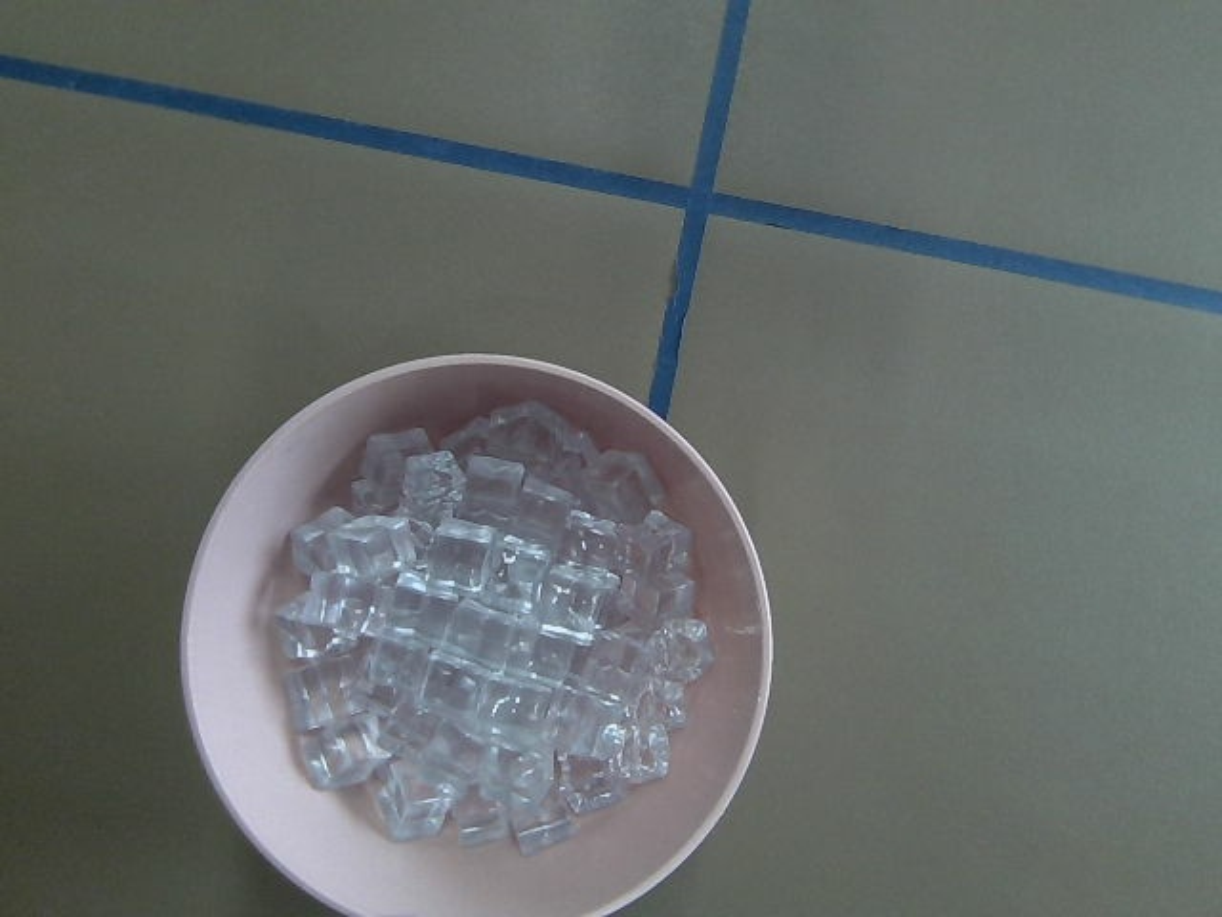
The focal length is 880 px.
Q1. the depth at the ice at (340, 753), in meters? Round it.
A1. Close to 0.35 m.

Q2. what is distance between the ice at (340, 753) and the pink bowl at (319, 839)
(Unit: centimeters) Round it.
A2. Roughly 3 cm.

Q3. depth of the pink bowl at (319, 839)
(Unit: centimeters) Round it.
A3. 32 cm.

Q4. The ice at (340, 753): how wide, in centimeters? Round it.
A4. Somewhere near 3 cm.

